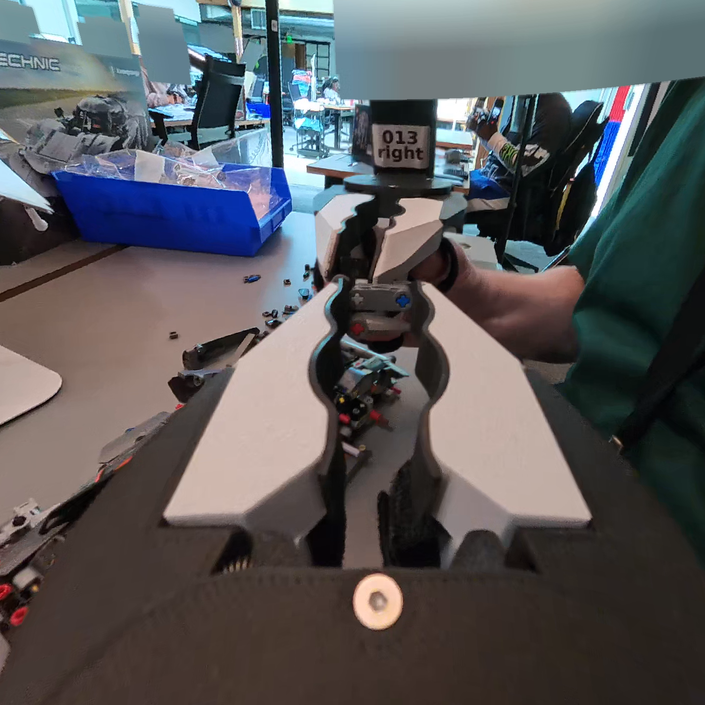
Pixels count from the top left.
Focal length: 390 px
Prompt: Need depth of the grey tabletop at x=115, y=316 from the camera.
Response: 45.3cm.

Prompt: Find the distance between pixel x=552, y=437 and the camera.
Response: 7.4cm.

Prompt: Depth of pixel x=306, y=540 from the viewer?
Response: 23.7cm.

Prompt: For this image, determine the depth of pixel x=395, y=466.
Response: 29.5cm.

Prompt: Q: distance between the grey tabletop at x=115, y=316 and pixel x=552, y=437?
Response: 48.4cm.

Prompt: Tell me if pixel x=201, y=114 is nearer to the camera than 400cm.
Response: Yep.

